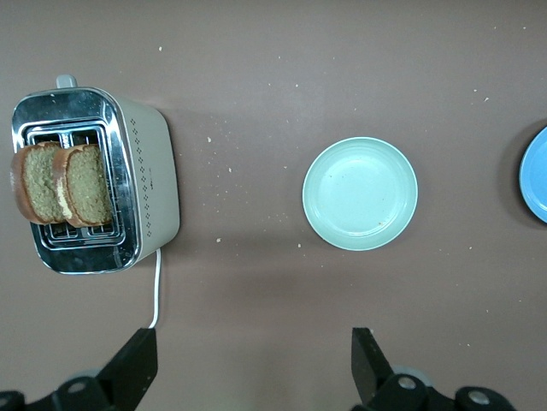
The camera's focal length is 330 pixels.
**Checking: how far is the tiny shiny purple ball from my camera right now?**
I can't see the tiny shiny purple ball here.

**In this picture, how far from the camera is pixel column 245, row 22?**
About 55.9 cm from the camera.

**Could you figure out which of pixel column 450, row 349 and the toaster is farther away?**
Pixel column 450, row 349, by depth.

